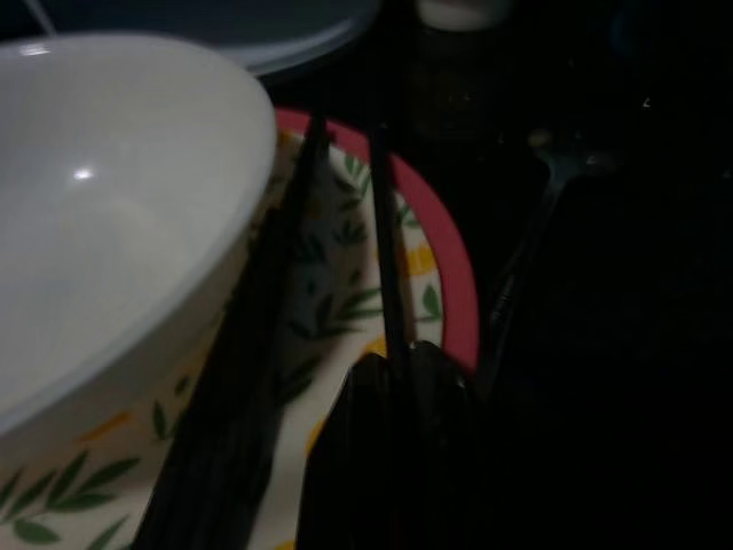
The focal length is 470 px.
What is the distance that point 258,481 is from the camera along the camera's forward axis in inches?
3.91

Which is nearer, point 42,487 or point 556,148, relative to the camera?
point 42,487

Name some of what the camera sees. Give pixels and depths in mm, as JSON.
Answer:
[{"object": "red-rimmed plate", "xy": [441, 269], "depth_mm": 131}, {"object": "white bowl", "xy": [109, 218], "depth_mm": 169}, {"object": "chopsticks", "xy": [384, 246], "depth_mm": 138}]

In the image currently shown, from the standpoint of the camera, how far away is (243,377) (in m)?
0.099

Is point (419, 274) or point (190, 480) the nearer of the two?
point (190, 480)

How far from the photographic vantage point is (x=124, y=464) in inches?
4.40

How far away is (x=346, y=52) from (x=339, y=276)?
18.6 cm

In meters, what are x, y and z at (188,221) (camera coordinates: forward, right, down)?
(0.162, -0.065, -0.019)

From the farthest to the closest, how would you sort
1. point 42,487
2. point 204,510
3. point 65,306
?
1. point 65,306
2. point 42,487
3. point 204,510

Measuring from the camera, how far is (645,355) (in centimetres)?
14.2

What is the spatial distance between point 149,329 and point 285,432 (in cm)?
3.8

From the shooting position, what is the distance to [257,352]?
10.7cm

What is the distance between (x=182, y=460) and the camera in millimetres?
80

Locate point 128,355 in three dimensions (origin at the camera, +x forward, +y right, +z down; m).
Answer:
(0.088, -0.047, 0.015)

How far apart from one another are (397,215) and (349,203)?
0.060 ft

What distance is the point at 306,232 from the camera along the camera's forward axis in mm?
143

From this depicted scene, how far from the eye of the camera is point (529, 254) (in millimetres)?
164

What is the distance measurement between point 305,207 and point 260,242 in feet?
0.070
